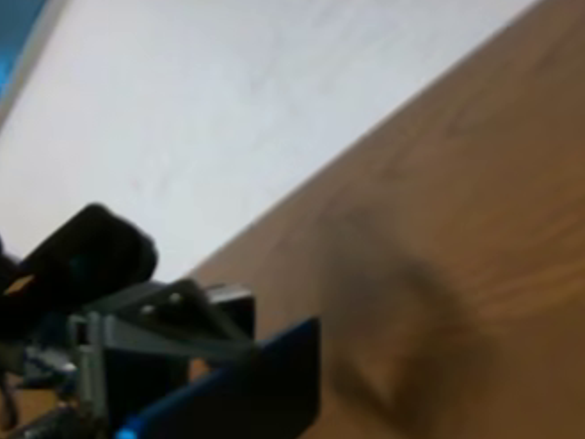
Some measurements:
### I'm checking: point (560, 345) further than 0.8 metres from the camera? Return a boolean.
False

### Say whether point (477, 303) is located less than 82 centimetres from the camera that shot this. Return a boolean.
True

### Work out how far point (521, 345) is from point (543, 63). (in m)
0.265

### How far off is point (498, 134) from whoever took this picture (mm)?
483

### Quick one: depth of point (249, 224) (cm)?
88.0

